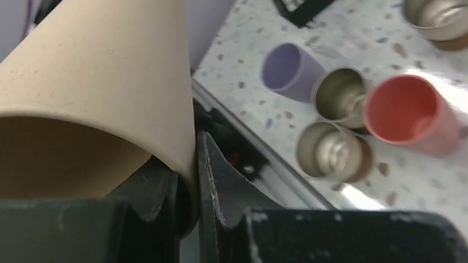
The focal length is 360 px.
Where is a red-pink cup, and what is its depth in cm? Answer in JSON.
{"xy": [407, 115], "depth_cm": 42.8}
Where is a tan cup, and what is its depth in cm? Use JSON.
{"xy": [90, 97], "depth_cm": 9.5}
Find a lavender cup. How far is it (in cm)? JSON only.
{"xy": [297, 65], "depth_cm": 56.4}
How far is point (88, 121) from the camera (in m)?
0.089
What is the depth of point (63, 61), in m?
0.105
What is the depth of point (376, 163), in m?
0.473
